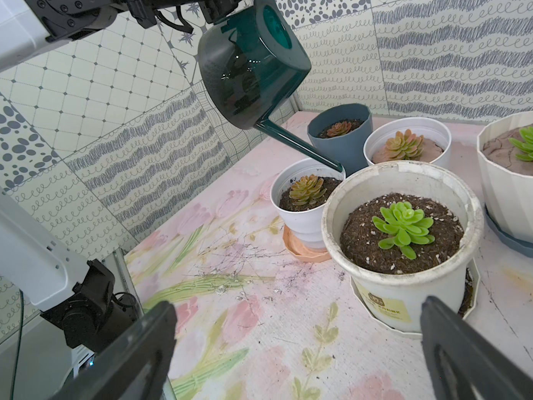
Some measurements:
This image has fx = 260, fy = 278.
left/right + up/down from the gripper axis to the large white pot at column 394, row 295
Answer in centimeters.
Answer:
right 9.9 / down 13.8
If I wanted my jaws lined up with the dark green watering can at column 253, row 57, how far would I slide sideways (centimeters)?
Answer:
left 6.1
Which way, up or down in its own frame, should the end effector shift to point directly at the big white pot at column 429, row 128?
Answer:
down
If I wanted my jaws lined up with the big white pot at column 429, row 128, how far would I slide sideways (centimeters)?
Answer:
right 22.2
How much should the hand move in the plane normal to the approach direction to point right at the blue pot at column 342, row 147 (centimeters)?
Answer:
right 9.0 / down 10.8
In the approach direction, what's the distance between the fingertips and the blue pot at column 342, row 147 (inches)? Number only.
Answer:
15.7
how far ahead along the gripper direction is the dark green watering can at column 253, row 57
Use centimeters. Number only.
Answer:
31.9
